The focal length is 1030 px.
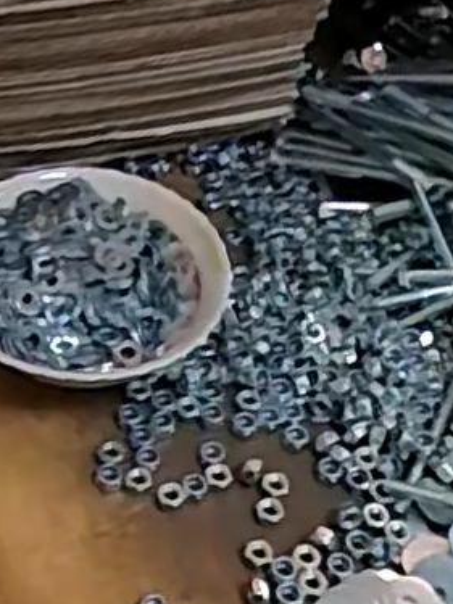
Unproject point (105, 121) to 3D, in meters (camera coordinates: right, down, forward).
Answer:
(-0.073, -0.108, 0.626)

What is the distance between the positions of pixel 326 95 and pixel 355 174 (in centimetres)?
5.7

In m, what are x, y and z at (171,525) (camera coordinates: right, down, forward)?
(-0.026, 0.106, 0.479)

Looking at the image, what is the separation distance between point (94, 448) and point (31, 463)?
32mm

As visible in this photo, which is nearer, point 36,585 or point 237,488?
point 36,585

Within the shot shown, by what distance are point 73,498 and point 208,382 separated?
9.6 cm

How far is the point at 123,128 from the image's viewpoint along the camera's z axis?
634 millimetres

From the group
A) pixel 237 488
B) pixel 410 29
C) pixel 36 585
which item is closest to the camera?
pixel 36 585

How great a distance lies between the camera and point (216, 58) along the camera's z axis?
2.032ft

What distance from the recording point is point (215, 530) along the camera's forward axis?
0.48 meters

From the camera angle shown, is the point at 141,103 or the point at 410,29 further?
the point at 410,29

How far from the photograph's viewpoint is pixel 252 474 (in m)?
0.50

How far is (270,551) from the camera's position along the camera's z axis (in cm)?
46.9

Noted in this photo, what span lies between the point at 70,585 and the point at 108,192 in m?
0.22

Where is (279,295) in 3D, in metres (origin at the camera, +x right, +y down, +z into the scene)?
(0.029, -0.003, 0.576)

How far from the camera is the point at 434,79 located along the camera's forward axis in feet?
2.21

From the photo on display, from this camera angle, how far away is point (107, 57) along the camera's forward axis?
0.59 meters

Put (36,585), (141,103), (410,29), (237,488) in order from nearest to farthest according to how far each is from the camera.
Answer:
1. (36,585)
2. (237,488)
3. (141,103)
4. (410,29)

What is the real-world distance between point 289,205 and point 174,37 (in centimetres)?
12.1

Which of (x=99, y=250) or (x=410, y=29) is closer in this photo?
(x=99, y=250)

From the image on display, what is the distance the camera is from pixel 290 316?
563mm

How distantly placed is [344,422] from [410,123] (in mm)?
215

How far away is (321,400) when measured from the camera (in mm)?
532
